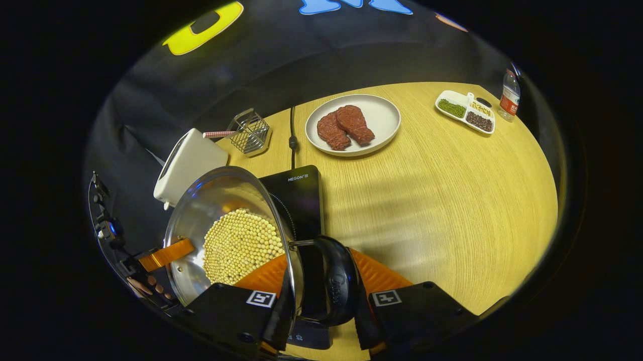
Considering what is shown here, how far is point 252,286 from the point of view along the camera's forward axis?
0.239 ft

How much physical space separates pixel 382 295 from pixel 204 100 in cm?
66.5

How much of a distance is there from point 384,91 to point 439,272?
49.9cm

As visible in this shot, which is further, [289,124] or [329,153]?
[289,124]

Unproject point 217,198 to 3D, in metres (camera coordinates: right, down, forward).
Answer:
(-0.164, 0.026, 0.212)

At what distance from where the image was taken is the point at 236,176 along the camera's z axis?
0.177 meters

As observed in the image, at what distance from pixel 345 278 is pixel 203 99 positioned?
0.645 metres

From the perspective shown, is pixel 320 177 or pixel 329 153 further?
pixel 329 153

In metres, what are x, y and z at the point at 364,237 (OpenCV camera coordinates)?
(0.062, 0.088, 0.218)

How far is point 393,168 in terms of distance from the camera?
25.2 centimetres

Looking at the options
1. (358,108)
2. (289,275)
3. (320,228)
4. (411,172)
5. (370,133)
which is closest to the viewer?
(289,275)

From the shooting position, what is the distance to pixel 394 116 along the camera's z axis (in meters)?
0.286

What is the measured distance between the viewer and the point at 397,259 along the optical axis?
0.183m

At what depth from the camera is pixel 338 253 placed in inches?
3.66

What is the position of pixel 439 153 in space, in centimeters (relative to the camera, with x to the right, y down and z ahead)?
(21.1, -6.4, 23.0)

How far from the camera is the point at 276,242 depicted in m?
0.171

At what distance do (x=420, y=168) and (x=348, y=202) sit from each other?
0.457 ft

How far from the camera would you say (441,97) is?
26.5 centimetres

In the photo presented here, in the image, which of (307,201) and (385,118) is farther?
(385,118)

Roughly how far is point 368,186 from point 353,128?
5.34 inches

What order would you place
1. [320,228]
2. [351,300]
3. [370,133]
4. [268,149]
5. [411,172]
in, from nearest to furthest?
[351,300] < [320,228] < [411,172] < [370,133] < [268,149]

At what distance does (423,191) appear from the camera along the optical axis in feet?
0.703

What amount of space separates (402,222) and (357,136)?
186 mm
